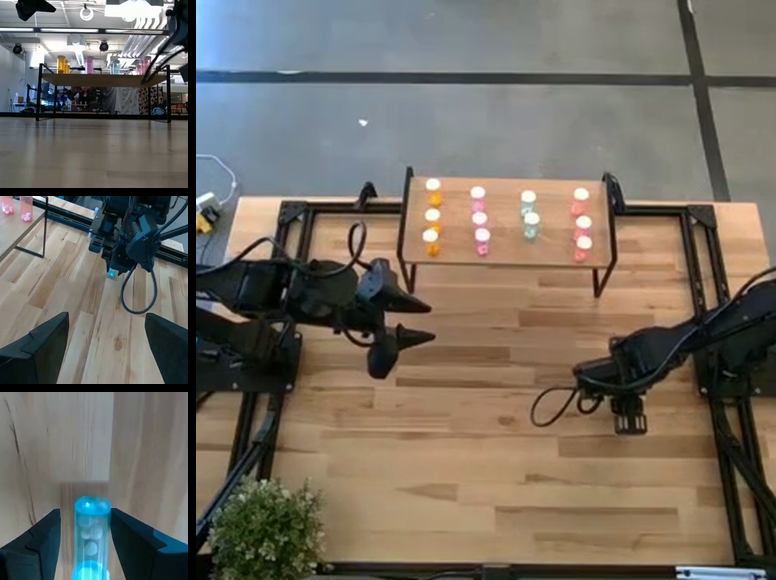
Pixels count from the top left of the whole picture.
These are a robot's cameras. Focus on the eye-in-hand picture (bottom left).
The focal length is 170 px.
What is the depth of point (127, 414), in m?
0.096
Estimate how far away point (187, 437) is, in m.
0.099
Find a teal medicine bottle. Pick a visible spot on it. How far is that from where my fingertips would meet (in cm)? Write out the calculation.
Where the fingertips would meet: at (88, 515), depth ≈ 10.9 cm
Teal medicine bottle: at (91, 536), depth ≈ 11.3 cm
Forward = object depth - fingertip depth = 11.3 - 10.9 = 0.4 cm
Right of the fingertips ≈ 0.3 cm
Down from the fingertips ≈ 1.5 cm
Distance = √(forward² + right² + down²) = √(0.4² + 0.3² + 1.5²) = 1.6 cm
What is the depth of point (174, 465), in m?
0.106
